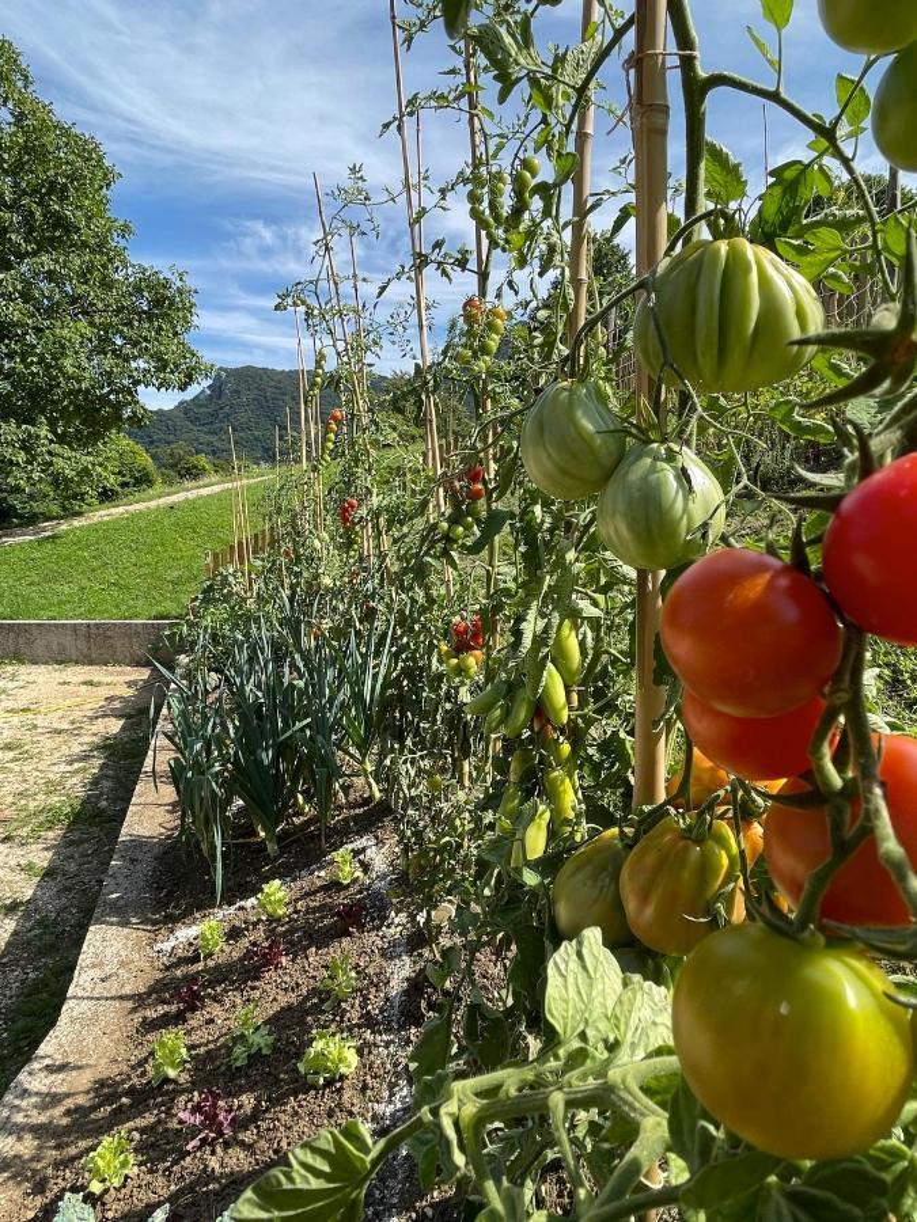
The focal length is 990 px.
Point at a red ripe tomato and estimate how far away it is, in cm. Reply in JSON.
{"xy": [750, 633], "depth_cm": 31.0}
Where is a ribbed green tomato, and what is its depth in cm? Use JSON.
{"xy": [727, 318], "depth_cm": 45.7}
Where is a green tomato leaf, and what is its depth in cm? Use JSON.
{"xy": [582, 987], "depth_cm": 50.8}
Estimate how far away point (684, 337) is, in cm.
47.0
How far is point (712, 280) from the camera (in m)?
0.460
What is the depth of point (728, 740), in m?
0.346
